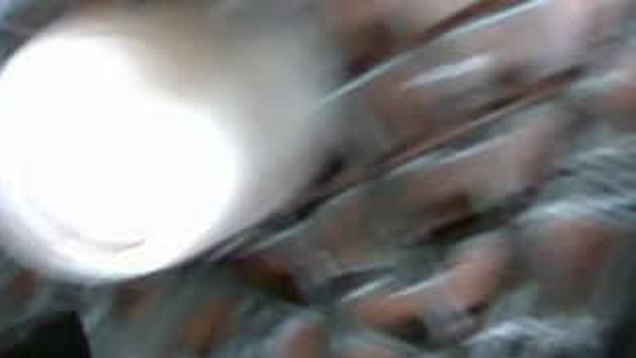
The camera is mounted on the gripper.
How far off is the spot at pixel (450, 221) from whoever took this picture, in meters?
0.256 metres
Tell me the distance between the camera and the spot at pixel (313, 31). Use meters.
0.238 metres
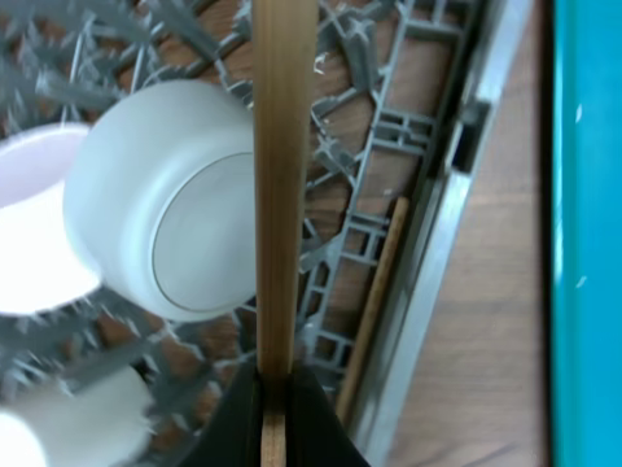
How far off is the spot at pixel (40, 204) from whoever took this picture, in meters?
0.173 metres
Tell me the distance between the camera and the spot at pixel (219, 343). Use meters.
0.293 metres
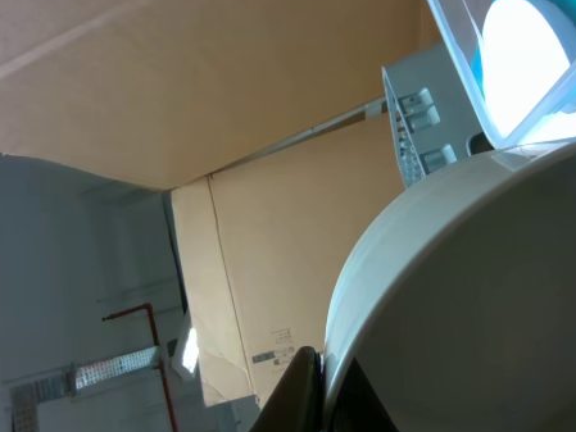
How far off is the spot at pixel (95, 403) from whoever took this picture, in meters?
2.752 metres
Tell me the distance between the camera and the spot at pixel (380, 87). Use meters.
0.896 metres
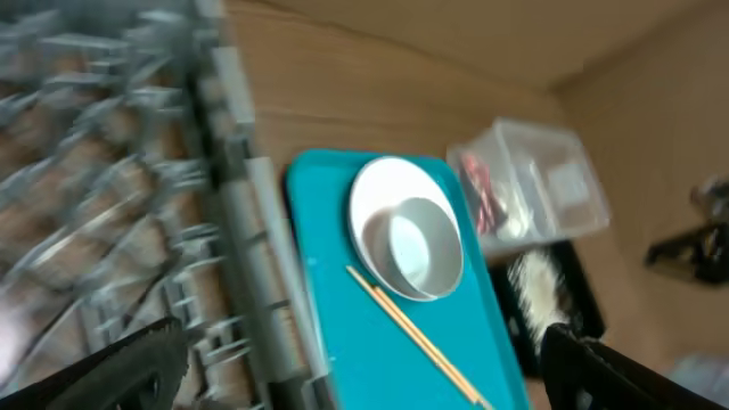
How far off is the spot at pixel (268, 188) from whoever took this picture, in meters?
0.267 metres
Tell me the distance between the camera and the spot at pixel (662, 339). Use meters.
0.947 metres
